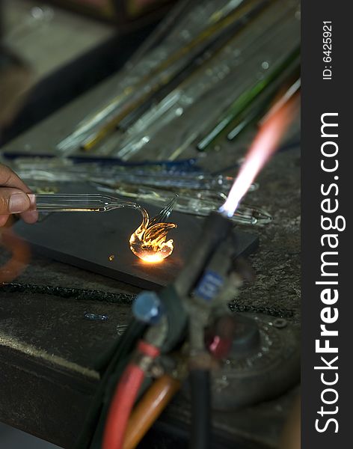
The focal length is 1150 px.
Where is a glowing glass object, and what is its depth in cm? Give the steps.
Location: (152, 240)
Endpoints: (149, 263), (153, 218)
Span in the image = sqrt((153 - 149)^2 + (263 - 218)^2) = 45 px
Physical span: about 3.5 cm
Distance from the camera = focal length * physical span / span in the image = 1150 * 3.5 / 45 = 89.4 cm
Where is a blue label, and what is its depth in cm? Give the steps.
Location: (209, 285)
Endpoints: (201, 297), (218, 274)
Span in the image = sqrt((218 - 201)^2 + (297 - 274)^2) = 29 px
Physical span: about 1.8 cm
Distance from the camera = focal length * physical span / span in the image = 1150 * 1.8 / 29 = 71.4 cm
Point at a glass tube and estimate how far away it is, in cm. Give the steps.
Location: (78, 202)
Endpoints: (31, 202), (139, 206)
Span in the image = sqrt((139 - 31)^2 + (206 - 202)^2) = 108 px
Physical span: about 8.9 cm
Distance from the camera = focal length * physical span / span in the image = 1150 * 8.9 / 108 = 94.8 cm
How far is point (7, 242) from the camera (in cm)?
96.1
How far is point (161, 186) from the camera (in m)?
1.023
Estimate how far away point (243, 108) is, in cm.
113.3
